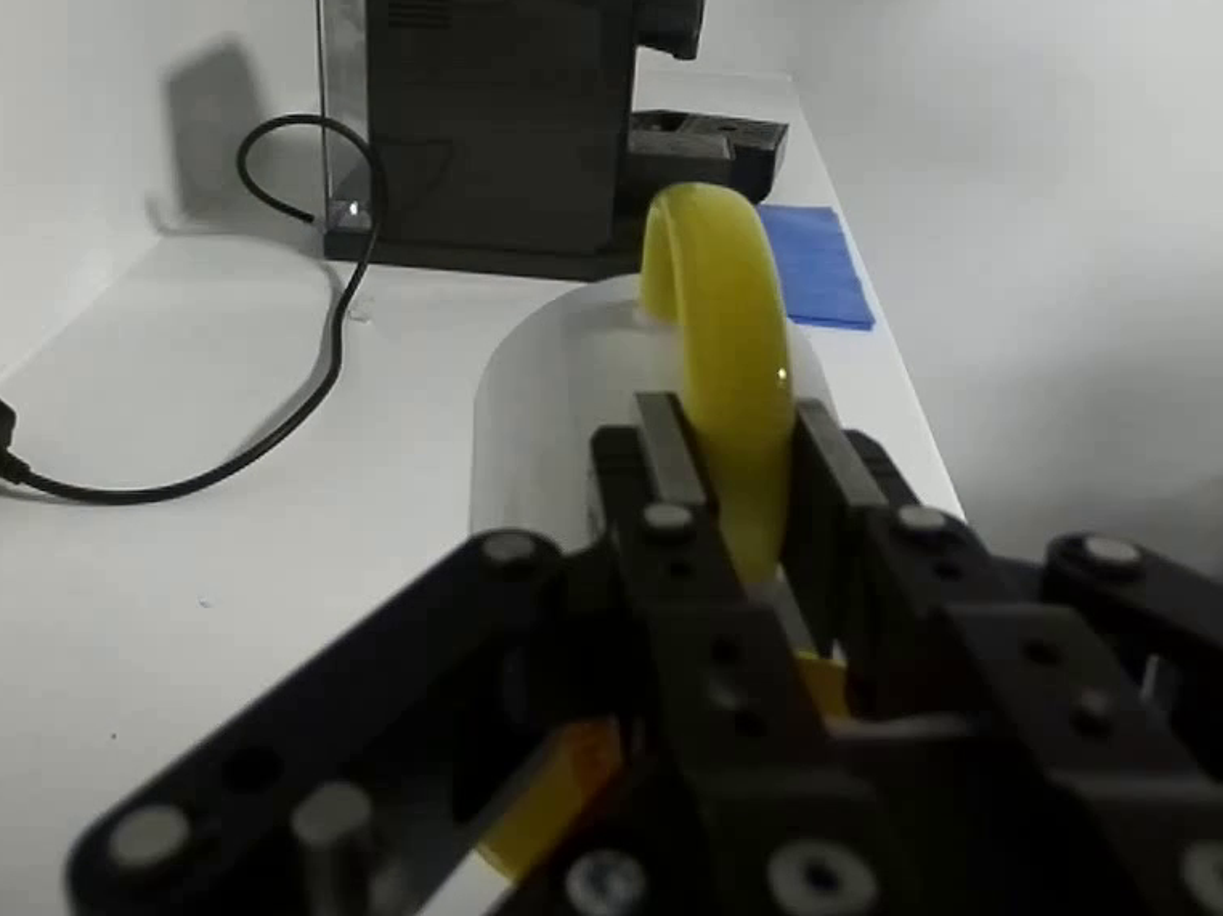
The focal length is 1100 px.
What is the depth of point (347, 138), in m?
0.810
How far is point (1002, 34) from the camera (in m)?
1.368
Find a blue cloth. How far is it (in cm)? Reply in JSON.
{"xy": [811, 252], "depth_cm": 91.2}
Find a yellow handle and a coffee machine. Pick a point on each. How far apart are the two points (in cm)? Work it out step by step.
Yellow handle: pixel (711, 279), depth ≈ 16.5 cm
Coffee machine: pixel (490, 15), depth ≈ 76.5 cm
Offset across the image ≈ 22.1 cm
Depth offset = 76.5 − 16.5 = 60.0 cm
Distance = √(offset across the image² + depth offset²) = √(22.1² + 60.0²) = 63.9 cm
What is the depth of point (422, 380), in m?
0.705
